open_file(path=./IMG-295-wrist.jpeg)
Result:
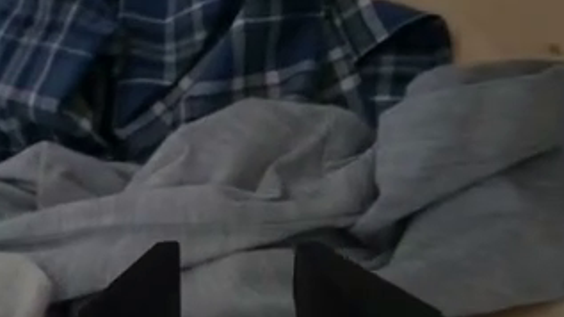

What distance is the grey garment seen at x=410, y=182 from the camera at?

20.1 centimetres

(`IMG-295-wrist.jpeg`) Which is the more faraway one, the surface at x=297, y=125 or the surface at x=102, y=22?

The surface at x=102, y=22

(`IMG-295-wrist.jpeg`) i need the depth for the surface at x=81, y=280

19.2 centimetres

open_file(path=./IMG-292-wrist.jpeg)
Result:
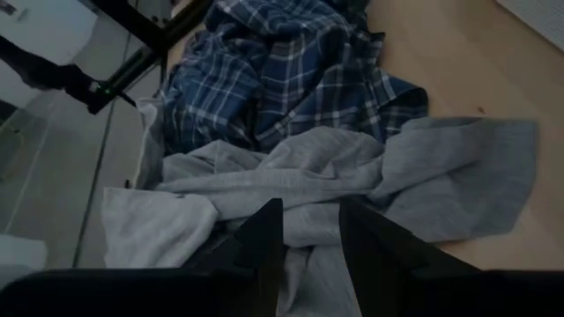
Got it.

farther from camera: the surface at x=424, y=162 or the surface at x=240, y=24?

The surface at x=240, y=24

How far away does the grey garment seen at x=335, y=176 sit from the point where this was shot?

20.4 centimetres

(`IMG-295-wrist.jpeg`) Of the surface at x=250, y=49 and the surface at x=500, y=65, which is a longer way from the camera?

The surface at x=250, y=49

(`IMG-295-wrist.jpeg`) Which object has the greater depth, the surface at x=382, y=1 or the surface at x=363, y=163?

The surface at x=382, y=1

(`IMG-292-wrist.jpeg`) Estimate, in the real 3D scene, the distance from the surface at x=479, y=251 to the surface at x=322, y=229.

10.6 centimetres

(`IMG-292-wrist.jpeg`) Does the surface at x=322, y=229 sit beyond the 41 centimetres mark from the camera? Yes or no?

No

